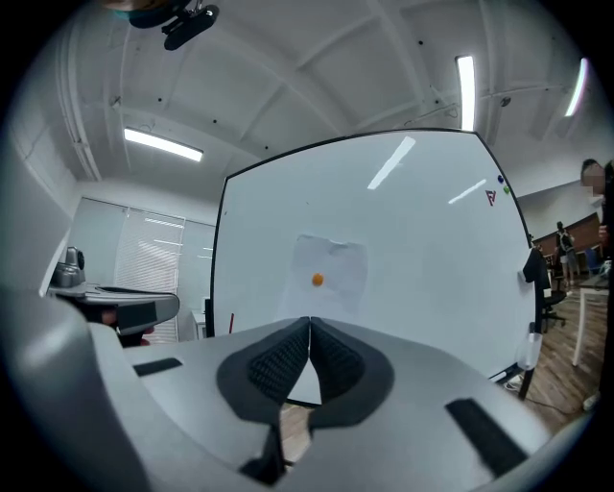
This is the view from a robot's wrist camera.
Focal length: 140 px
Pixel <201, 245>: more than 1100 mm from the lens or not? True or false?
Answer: true
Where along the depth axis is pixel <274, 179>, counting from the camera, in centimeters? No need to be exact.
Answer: The range from the camera to pixel <274, 179> is 55 cm.
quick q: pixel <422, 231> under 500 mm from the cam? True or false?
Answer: true
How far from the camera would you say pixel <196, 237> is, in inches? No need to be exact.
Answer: The distance between the lens and pixel <196, 237> is 99 in.
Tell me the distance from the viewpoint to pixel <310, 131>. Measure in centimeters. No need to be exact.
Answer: Pixel <310, 131> appears at a camera distance of 240 cm.
